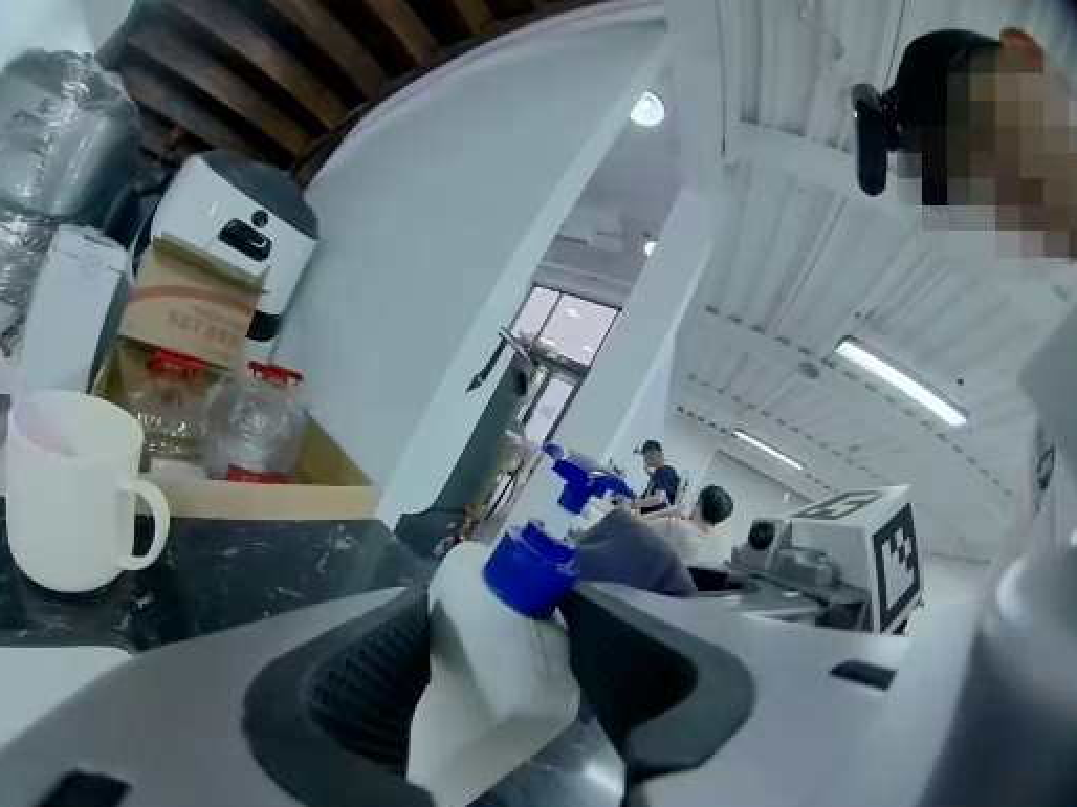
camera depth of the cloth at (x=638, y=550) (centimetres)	12.9
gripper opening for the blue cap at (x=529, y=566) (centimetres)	2.7
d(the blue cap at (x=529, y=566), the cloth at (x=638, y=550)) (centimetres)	6.4
